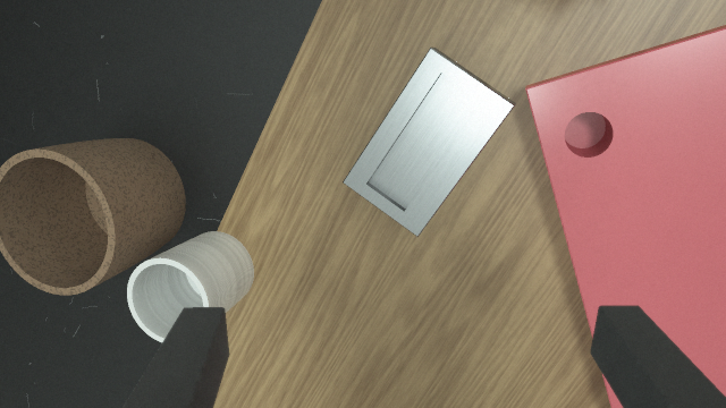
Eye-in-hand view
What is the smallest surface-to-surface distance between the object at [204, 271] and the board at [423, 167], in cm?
Roughly 6.6 centimeters.
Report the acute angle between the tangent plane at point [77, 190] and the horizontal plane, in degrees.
Roughly 85 degrees.
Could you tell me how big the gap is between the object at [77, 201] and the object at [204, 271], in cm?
Roughly 0.6 centimeters.
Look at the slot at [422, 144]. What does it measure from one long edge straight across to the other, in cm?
Roughly 2.0 centimeters.
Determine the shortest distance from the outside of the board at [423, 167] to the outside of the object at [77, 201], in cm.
Roughly 8.6 centimeters.
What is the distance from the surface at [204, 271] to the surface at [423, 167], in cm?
Roughly 10.5 centimeters.
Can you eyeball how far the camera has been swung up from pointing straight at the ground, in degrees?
Roughly 21 degrees.
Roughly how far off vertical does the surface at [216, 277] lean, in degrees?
Roughly 1 degree.
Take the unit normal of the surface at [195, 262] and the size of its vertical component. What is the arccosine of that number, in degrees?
Roughly 89 degrees.
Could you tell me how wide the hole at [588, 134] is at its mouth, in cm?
Roughly 1.7 centimeters.
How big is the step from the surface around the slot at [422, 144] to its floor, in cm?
Roughly 0.4 centimeters.
